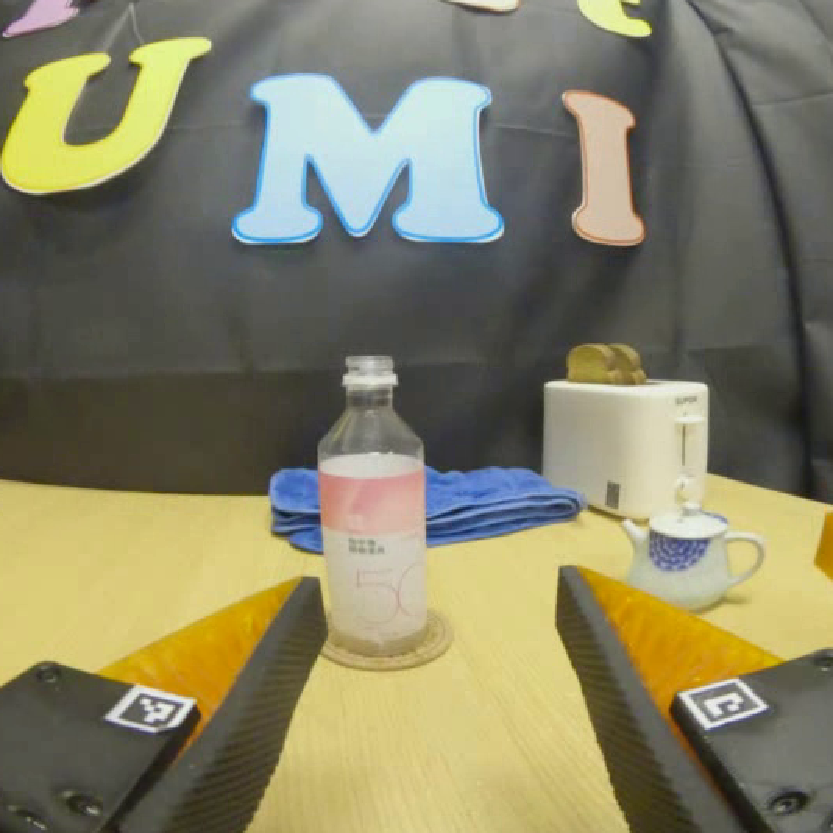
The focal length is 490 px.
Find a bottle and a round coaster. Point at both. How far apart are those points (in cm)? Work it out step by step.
Bottle: pixel (368, 453), depth ≈ 24.0 cm
Round coaster: pixel (437, 637), depth ≈ 26.5 cm
Offset in the image plane ≈ 14.9 cm
Depth offset = 26.5 - 24.0 = 2.5 cm
Distance = √(offset in the image plane² + depth offset²) = √(14.9² + 2.5²) = 15.1 cm
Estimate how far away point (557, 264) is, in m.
0.607
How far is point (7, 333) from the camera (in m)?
0.510
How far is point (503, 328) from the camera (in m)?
0.596
